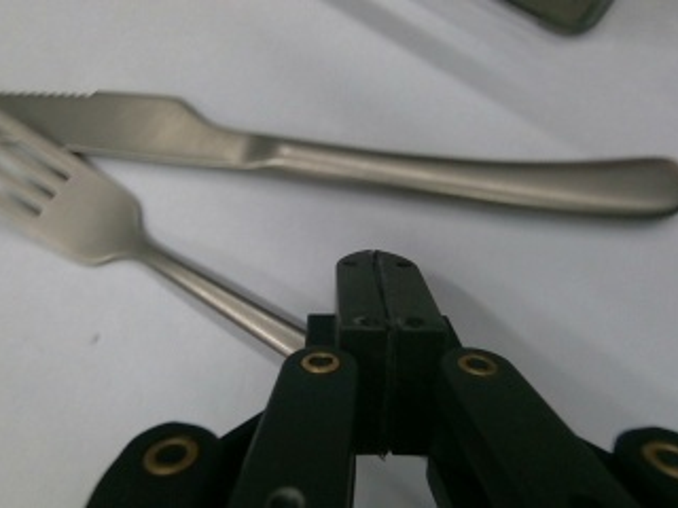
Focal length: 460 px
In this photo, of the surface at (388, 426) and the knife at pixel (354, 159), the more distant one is the knife at pixel (354, 159).
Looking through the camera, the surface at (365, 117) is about 12.5cm away.
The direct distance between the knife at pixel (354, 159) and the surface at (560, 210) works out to 5.3cm.
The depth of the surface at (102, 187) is 12.1cm.
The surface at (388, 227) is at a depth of 11.7cm.
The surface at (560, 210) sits 11.6cm from the camera.
